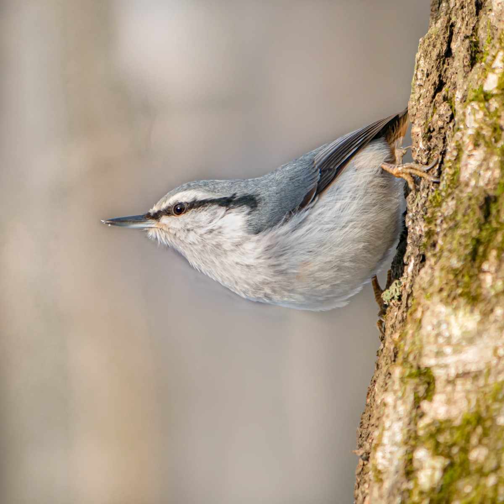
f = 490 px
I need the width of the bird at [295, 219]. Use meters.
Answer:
0.05 meters
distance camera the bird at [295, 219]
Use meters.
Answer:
0.17 meters
